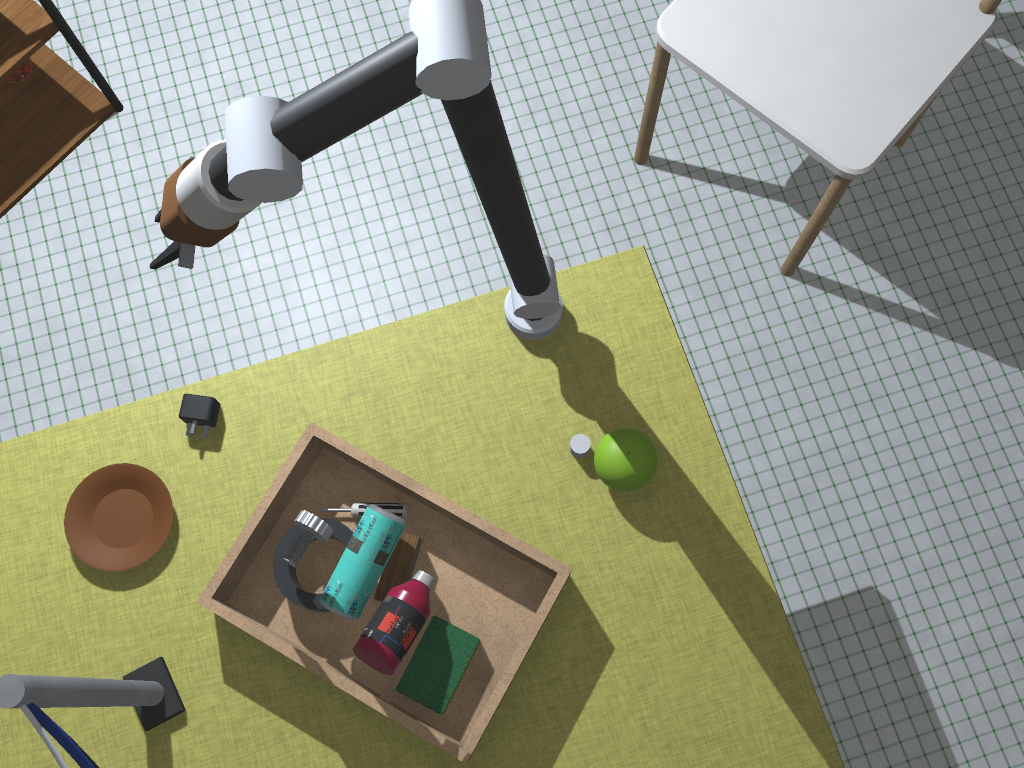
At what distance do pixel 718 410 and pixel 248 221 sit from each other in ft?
3.358

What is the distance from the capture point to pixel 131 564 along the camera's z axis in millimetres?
1411

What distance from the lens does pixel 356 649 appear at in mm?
1300

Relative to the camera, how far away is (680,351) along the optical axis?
1502mm

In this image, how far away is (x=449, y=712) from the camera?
4.502 ft

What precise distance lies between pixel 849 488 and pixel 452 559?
980 millimetres

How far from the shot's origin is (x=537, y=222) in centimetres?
224.9

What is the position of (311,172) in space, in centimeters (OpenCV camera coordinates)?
(-41.6, -43.9, 228.6)

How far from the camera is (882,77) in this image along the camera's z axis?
5.952 ft

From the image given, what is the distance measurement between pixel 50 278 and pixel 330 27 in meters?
0.792

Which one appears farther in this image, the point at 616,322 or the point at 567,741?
the point at 616,322

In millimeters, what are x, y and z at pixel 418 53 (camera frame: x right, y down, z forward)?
(-73, -258, 860)

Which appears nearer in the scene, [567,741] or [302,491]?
[567,741]

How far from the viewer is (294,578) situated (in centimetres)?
139.7

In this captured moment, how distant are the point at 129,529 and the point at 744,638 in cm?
80.7

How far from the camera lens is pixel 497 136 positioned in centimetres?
100.1

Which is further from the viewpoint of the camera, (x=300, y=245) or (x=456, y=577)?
(x=300, y=245)
